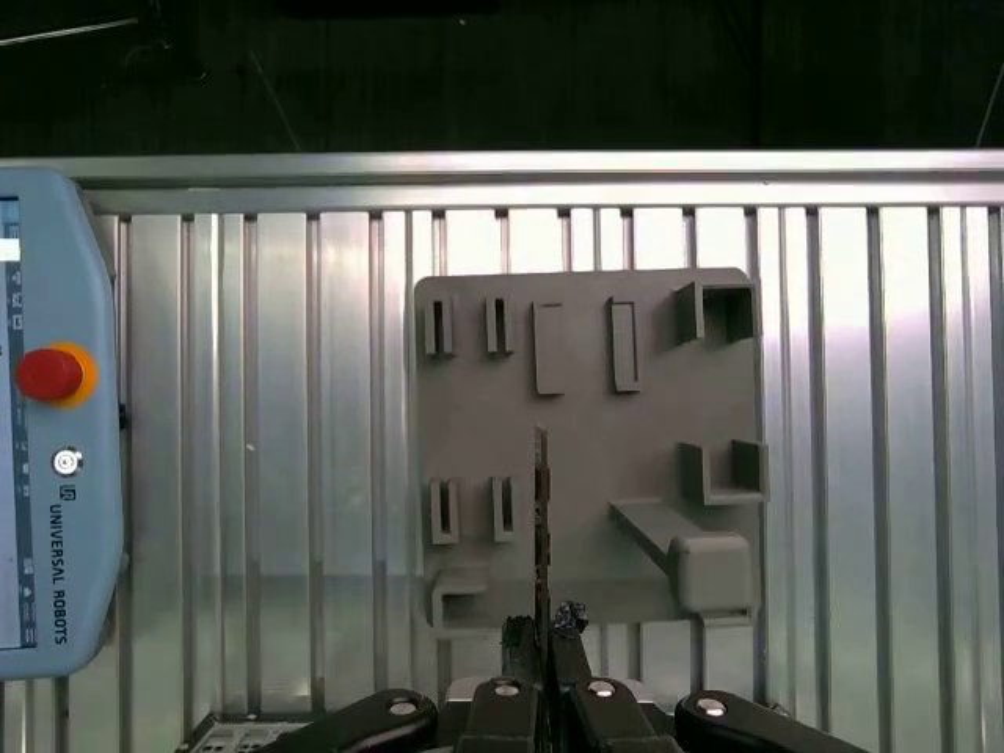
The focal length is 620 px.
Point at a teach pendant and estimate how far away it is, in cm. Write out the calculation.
Location: (54, 518)
Edge pixels: (61, 176), (61, 676)
Size in the image = 676 - 176 = 500 px
Physical size ≈ 28.7 cm
Depth = focal length × physical size / size in the image = 620 × 28.7 / 500 = 35.6 cm
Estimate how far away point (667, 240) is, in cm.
39.0
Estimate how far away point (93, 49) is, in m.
1.147
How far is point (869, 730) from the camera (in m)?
0.386
